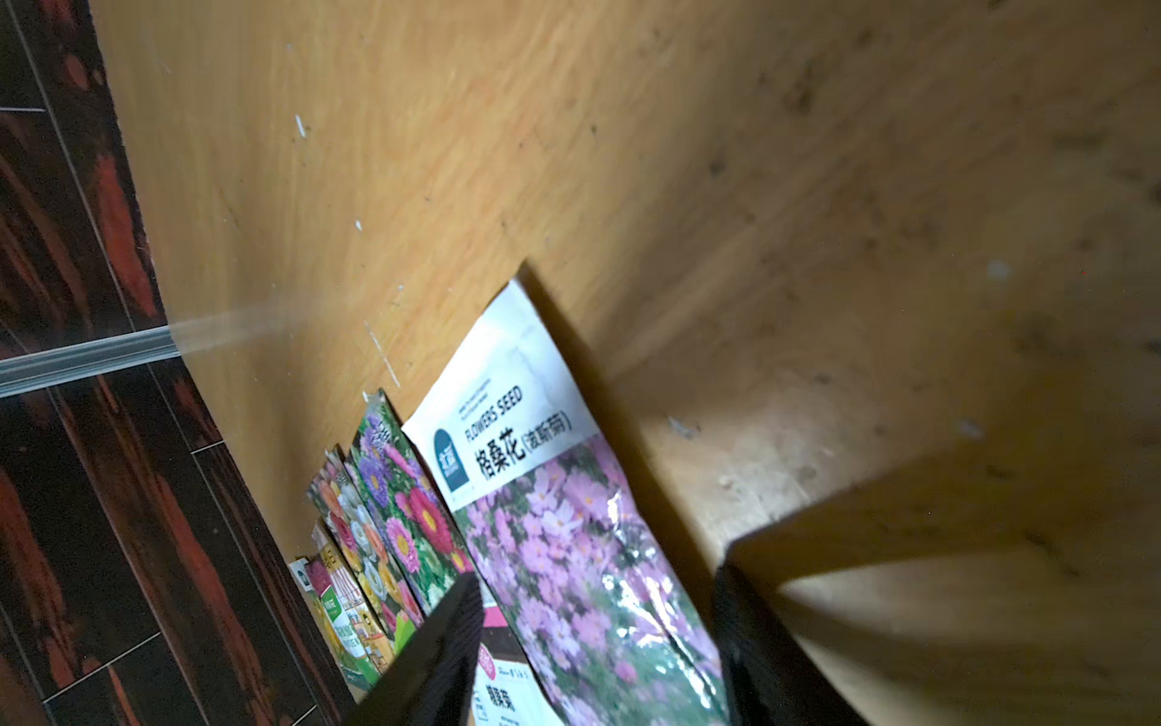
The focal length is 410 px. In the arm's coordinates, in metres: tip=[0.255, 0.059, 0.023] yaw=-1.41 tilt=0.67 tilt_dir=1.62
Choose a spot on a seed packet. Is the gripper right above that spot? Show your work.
Seed packet: at (574, 568)
Spot straight below the gripper: (626, 548)
Error right in the picture ≈ -0.018 m
Error up in the picture ≈ -0.018 m
Picture right, in the arm's axes = (cos(yaw), sin(yaw)) = (cos(-1.41), sin(-1.41)) = (0.160, -0.987)
Picture up, in the arm's axes = (-sin(yaw), cos(yaw)) = (0.987, 0.160)
Move = error right × picture right + error up × picture up = -0.018 × (0.160, -0.987) + (-0.018) × (0.987, 0.160) = (-0.021, 0.015) m
Target = tip + move = (0.255, 0.059) + (-0.021, 0.015) = (0.234, 0.074) m
Length of the move = √((-0.021)² + 0.015²) = 0.026 m
Lined up (within 0.02 m)? 0.026 ≥ 0.02, so no
